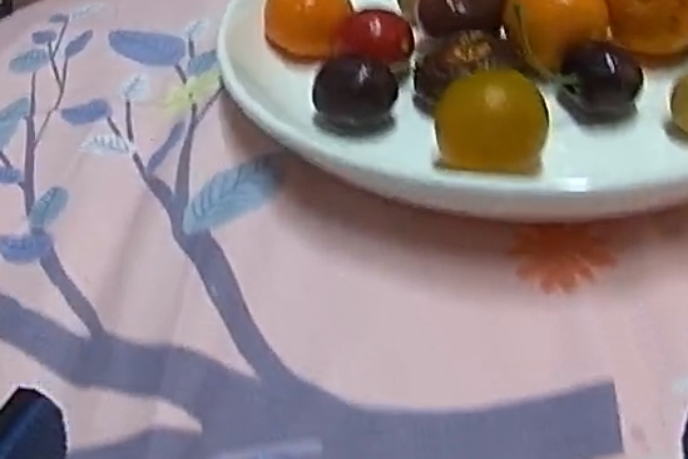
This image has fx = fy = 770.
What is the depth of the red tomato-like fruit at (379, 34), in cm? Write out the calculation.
Actual size ≈ 2.9 cm
Edges: (341, 26), (414, 43)
Size in the image = √((414 − 341)² + (43 − 26)²) = 75 px
Distance from the camera = focal length × actual size ÷ size in the image = 770 × 2.9 ÷ 75 = 29.8 cm
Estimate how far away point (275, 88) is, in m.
0.301
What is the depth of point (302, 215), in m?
0.257
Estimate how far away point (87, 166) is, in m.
0.296
